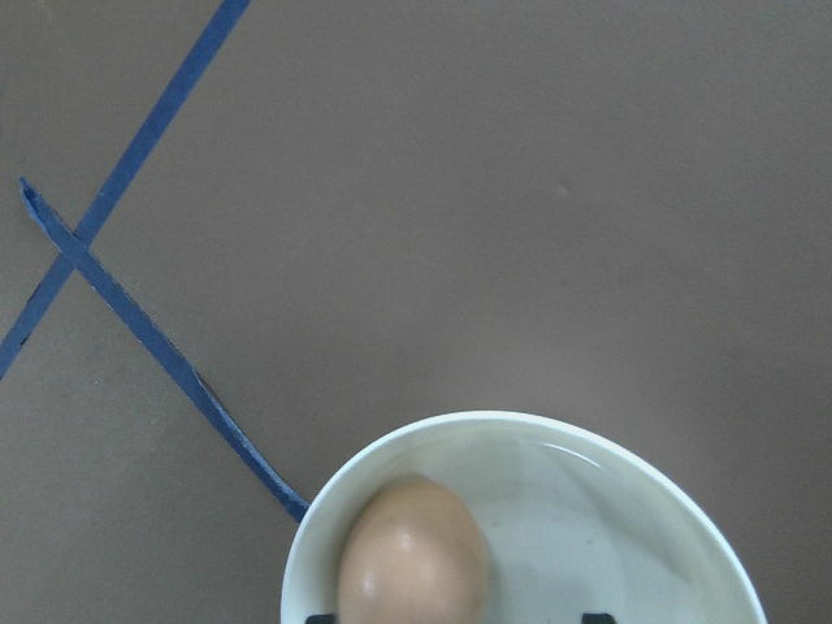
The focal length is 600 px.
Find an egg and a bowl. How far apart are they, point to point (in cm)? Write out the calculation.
Egg: pixel (414, 559), depth ≈ 16.4 cm
Bowl: pixel (590, 532), depth ≈ 18.5 cm
Gap in the image plane ≈ 5.4 cm
Depth gap = 18.5 - 16.4 = 2.1 cm
Straight-line distance = √(gap in the image plane² + depth gap²) = √(5.4² + 2.1²) = 5.8 cm
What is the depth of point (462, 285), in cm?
19.9
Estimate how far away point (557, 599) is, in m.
0.188
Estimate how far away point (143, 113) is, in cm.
23.8
